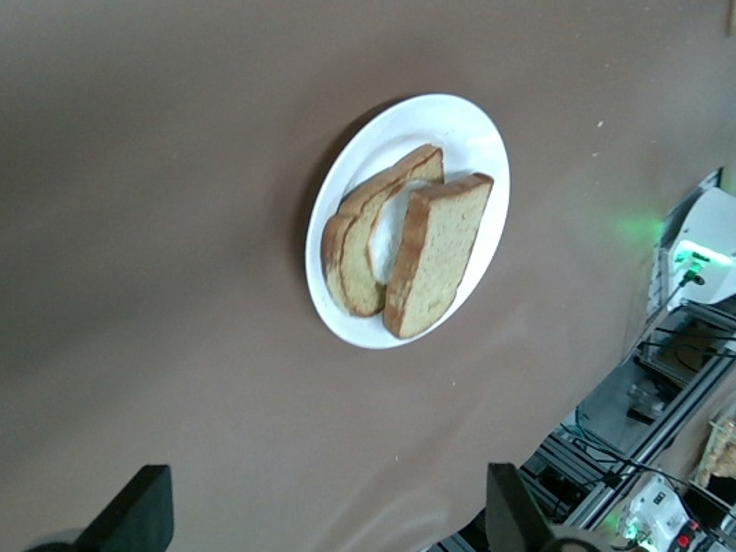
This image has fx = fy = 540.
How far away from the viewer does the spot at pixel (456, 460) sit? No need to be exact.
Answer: Close to 71 cm.
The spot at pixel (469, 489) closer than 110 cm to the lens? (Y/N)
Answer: Y
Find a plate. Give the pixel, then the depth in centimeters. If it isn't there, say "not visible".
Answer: (478, 143), 47 cm
